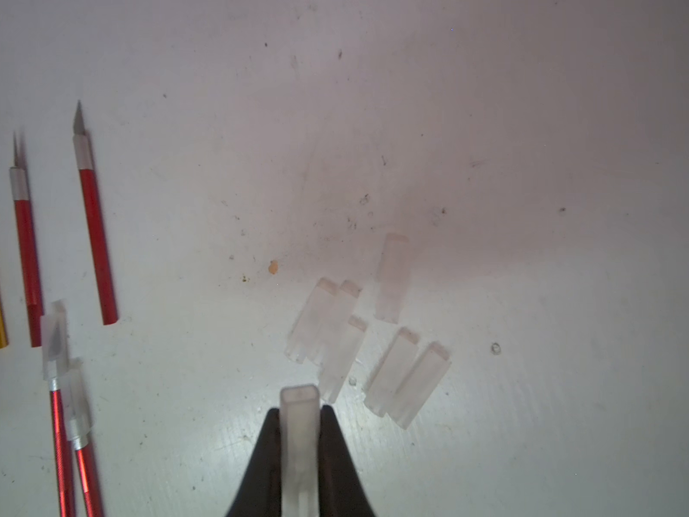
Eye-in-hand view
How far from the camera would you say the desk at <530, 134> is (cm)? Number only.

16.3

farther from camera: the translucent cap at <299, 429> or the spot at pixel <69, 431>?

spot at pixel <69, 431>

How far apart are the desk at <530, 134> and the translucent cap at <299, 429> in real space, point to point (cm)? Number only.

17.0

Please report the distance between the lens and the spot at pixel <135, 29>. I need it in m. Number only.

0.164

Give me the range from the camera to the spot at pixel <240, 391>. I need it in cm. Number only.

17.5

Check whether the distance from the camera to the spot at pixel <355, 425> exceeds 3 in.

Yes.

